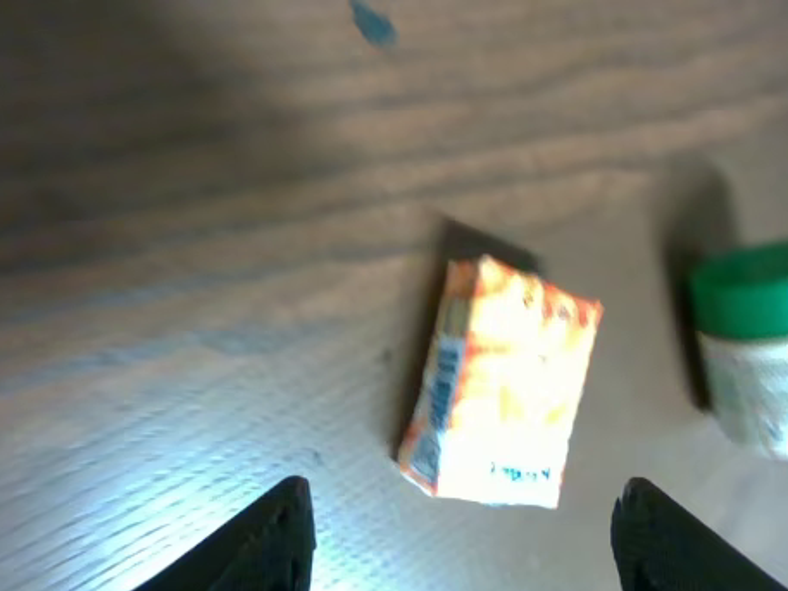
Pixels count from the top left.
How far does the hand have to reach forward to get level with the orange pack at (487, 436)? About 6.9 cm
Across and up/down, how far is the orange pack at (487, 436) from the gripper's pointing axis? 0.9 cm right and 4.0 cm down
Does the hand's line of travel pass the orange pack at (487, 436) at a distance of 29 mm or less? No
